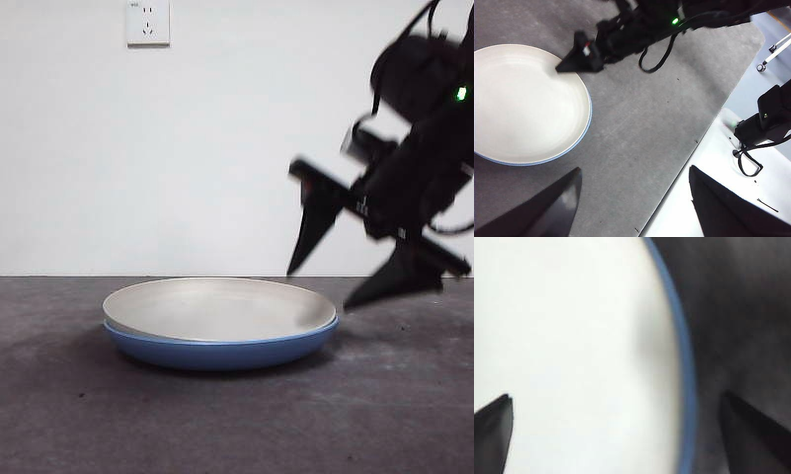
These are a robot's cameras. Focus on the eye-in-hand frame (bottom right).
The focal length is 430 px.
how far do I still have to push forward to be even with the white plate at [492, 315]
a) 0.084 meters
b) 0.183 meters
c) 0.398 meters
a
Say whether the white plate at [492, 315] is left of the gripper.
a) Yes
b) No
a
